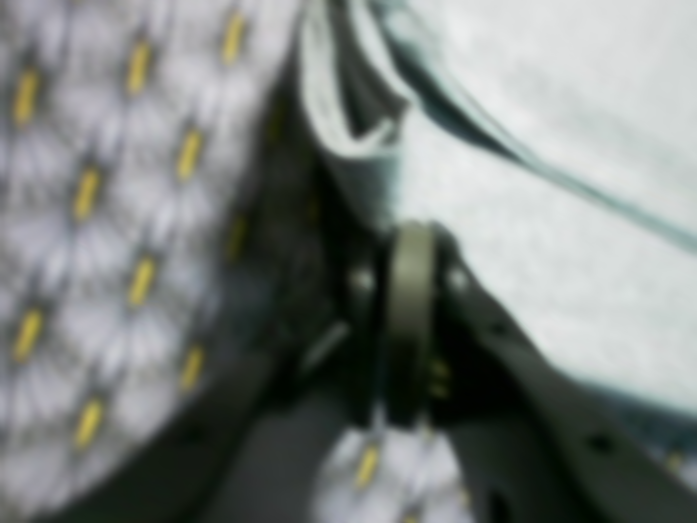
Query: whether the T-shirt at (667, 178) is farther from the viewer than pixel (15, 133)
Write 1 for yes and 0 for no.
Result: 1
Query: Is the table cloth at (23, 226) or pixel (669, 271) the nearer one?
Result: the table cloth at (23, 226)
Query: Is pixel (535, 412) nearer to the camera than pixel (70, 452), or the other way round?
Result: pixel (535, 412)
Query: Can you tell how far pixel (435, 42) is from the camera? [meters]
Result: 0.16 m
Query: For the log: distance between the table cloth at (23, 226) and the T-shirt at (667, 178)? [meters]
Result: 0.23 m
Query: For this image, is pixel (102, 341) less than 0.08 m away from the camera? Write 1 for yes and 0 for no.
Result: 0
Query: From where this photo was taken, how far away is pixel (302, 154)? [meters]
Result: 0.16 m
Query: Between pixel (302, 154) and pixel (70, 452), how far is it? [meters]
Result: 0.10 m
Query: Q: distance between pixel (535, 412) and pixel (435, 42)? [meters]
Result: 0.13 m
